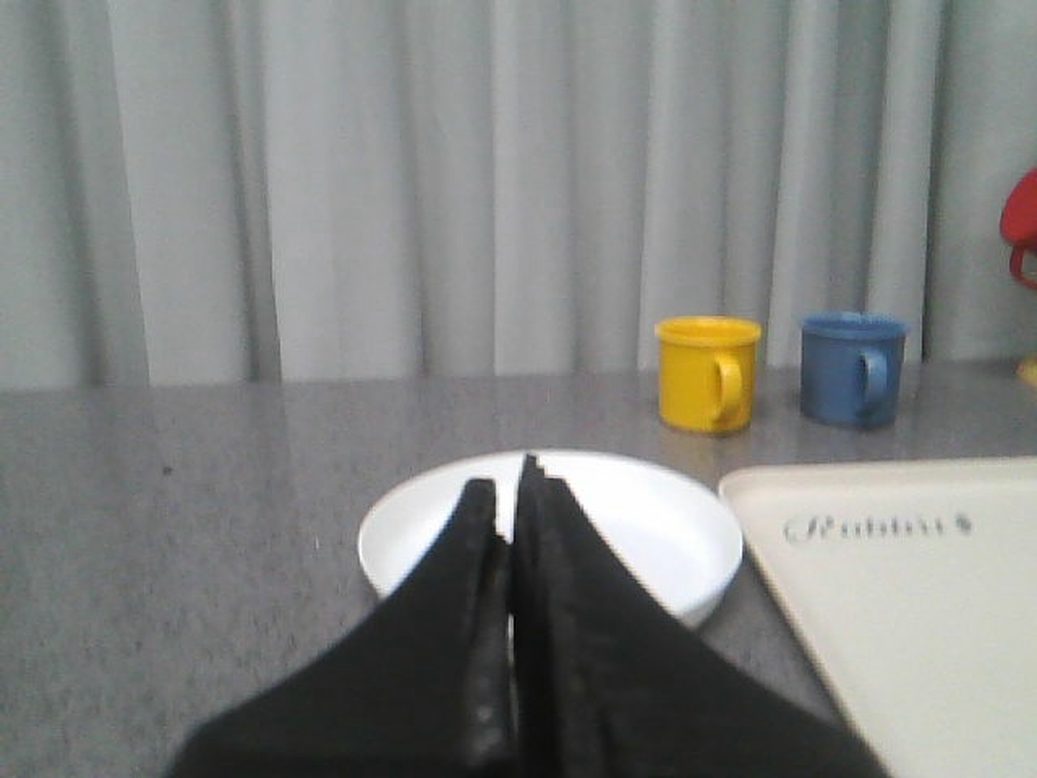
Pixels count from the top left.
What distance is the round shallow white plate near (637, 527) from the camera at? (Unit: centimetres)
42.7 centimetres
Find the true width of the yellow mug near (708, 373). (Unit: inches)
2.6 inches
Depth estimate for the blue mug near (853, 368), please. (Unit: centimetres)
56.1 centimetres
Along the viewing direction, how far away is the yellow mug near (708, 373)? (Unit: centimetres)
55.5 centimetres
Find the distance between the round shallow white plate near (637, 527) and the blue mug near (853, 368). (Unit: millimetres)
233 millimetres
